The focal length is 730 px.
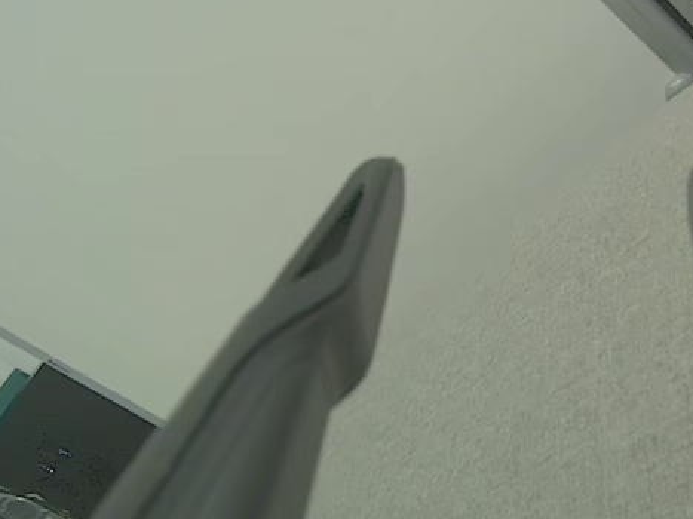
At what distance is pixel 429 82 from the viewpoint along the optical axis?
74.9cm

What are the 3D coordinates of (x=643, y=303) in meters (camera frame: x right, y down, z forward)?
(0.121, 0.020, 0.290)

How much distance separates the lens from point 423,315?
0.512m

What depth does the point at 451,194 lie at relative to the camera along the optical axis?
32.98 inches

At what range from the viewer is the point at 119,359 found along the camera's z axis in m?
1.221

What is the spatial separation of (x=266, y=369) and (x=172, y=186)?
901 mm

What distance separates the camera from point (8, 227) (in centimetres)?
108.6

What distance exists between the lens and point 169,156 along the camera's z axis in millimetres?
922

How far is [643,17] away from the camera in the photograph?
0.629 m

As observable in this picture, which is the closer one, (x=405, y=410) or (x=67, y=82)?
(x=405, y=410)

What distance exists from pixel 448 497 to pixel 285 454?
11.11 inches

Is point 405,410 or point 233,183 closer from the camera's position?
point 405,410

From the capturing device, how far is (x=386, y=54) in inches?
29.23

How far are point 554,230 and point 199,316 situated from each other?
0.761 meters

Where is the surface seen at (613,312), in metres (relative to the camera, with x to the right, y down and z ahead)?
(0.114, 0.025, 0.307)

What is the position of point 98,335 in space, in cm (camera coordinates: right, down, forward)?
(-33.9, 10.1, 119.3)

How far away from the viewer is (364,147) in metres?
0.826

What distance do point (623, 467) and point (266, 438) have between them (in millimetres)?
212

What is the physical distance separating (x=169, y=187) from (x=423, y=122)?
1.103ft

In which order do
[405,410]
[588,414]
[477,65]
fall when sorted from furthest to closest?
[477,65]
[405,410]
[588,414]

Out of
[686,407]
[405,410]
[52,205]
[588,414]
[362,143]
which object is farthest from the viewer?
[52,205]

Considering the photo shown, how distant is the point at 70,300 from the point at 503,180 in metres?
0.658

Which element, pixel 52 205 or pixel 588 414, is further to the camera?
pixel 52 205
